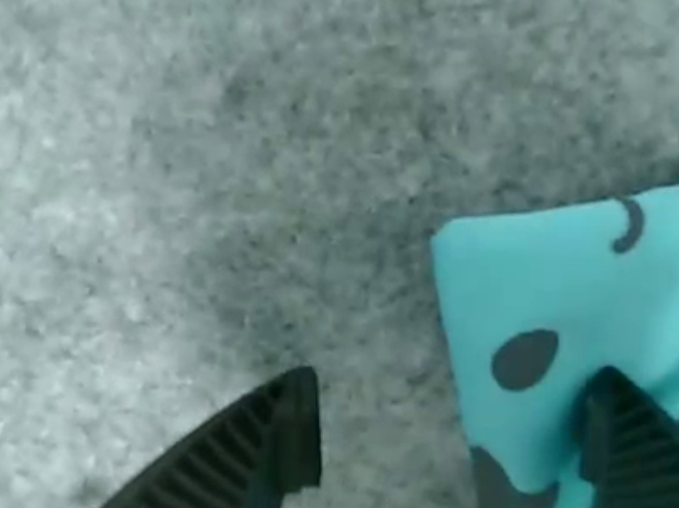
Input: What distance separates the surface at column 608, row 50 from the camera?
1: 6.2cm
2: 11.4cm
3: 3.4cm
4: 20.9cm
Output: 2
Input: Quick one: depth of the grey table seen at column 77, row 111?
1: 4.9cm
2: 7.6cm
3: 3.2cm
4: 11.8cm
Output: 4
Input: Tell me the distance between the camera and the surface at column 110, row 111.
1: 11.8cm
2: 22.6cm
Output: 1
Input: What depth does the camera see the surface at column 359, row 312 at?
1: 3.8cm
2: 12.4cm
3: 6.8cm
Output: 2
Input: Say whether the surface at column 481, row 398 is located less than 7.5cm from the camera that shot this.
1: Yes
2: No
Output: 2
